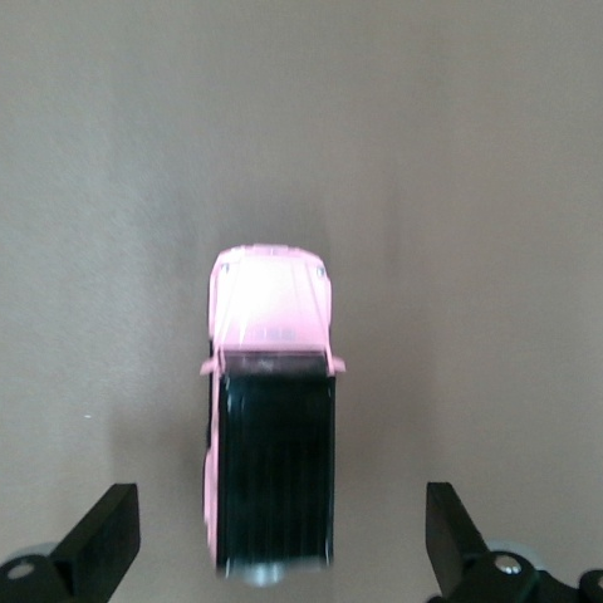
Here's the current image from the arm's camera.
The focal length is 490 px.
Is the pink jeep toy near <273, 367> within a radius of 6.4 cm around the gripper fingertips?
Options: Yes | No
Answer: Yes
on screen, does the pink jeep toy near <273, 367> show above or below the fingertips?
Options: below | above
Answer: above
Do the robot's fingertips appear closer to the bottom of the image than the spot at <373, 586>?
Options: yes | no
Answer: no
